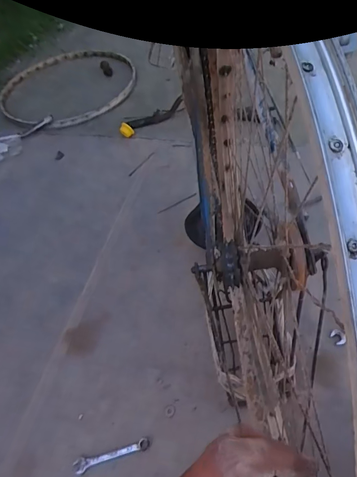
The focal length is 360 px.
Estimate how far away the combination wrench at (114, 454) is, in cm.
72.8
